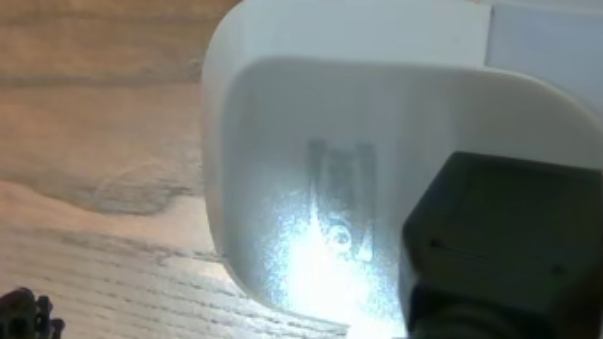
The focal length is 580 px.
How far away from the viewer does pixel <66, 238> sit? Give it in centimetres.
18.0 cm
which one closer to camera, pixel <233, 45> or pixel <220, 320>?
pixel <233, 45>
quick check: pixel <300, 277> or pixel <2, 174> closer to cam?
pixel <300, 277>
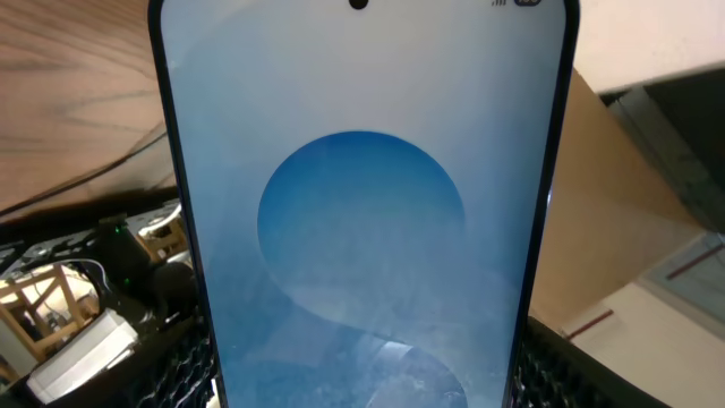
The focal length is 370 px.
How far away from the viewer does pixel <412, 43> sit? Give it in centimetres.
6.7 cm
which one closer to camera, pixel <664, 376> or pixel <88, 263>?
pixel <88, 263>
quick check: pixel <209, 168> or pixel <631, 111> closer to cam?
pixel <209, 168>
